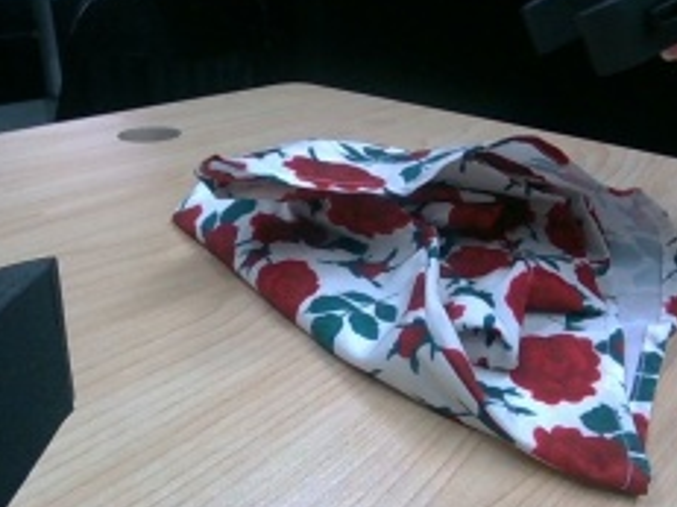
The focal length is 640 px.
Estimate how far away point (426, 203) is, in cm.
27.3
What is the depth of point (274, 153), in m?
0.260
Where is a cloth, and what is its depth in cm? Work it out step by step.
Pixel: (432, 282)
Edge pixels: (247, 153), (664, 362)
Span in the image = √((664 − 247)² + (362 − 153)²) = 466 px
Physical span ≈ 17.1 cm
Distance from the camera = focal length × physical span / span in the image = 640 × 17.1 / 466 = 23.5 cm
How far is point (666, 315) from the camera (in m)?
0.254
